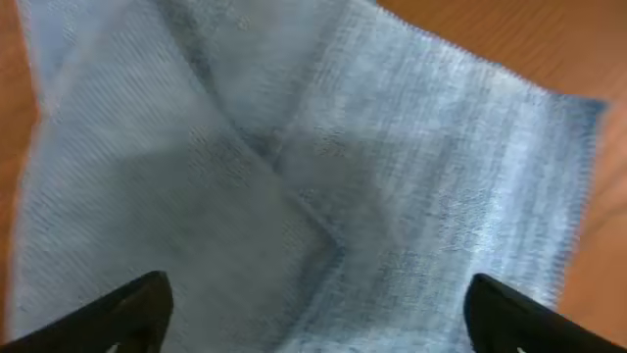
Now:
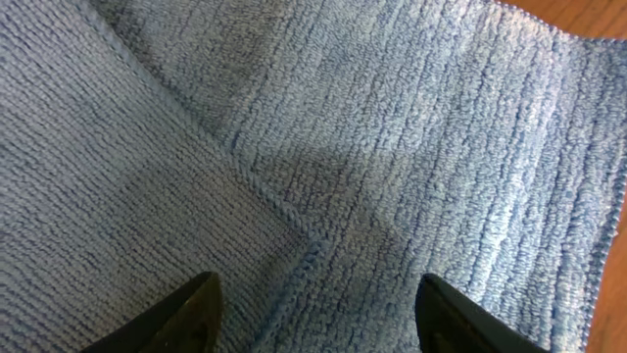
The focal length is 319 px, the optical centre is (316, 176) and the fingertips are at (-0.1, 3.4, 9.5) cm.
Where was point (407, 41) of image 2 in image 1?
[411, 90]
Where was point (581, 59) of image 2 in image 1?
[549, 109]
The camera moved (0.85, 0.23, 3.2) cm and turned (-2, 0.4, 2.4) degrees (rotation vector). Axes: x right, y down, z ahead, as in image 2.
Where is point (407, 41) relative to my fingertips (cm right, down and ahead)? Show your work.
In image 1: (411, 90)
Lens distortion: small
Without the rotation = (411, 90) rotated by (2, -0.4, -2.4) degrees = (406, 74)
Disparity in y = 74 − 41 = 33 px
Pixels from centre = 74 − 176 = -102 px
Depth = (focal length × move down − pixels from centre × move ahead) ÷ disparity = (319 × 0.23 − (-102) × 3.2) ÷ 33 = (73.37 − (-326.4)) ÷ 33 = 399.77 ÷ 33 = 12.1 cm
Right of the camera = (x − centre x) × depth ÷ focal length = (407 − 316) × 12.1 ÷ 319 = 3.5 cm
Down from the camera = (y − centre y) × depth ÷ focal length = (41 − 176) × 12.1 ÷ 319 = -5.1 cm
Offset = (right, down, depth) − fingertips = (3.5, -5.1, 12.1) − (-0.1, 3.4, 9.5) = (3.6, -8.5, 2.6) cm
If I closed now, would that point be between the fingertips? no
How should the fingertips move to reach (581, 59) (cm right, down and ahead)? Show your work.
In image 1: (549, 109)
Lens distortion: small
Without the rotation = (549, 109) rotated by (2, -0.4, -2.4) degrees = (544, 88)
Disparity in x = 544 − 581 = -37 px
Pixels from centre = 544 − 316 = 228 px
Depth = (focal length × move right − pixels from centre × move ahead) ÷ disparity = (319 × 0.85 − 228 × 3.2) ÷ (-37) = (271.15 − 729.6) ÷ (-37) = -458.45 ÷ (-37) = 12.4 cm
Right of the camera ≈ 10.5 cm
Down from the camera ≈ -4.6 cm
Offset = (right, down, depth) − fingertips = (10.5, -4.6, 12.4) − (-0.1, 3.4, 9.5) = (10.6, -8.0, 2.9) cm
If I closed now, would that point be between the fingertips? no
